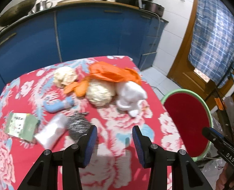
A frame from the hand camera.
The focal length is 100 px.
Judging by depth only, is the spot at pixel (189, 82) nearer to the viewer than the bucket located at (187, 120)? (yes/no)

no

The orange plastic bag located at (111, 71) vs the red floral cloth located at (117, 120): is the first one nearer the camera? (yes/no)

yes

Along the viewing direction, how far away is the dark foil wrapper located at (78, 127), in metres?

0.124 metres.

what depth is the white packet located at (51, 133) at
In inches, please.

Somewhere near 4.9 inches.

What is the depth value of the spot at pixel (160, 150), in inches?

Roughly 2.6 inches from the viewpoint.

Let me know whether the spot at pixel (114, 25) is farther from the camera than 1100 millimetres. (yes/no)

no

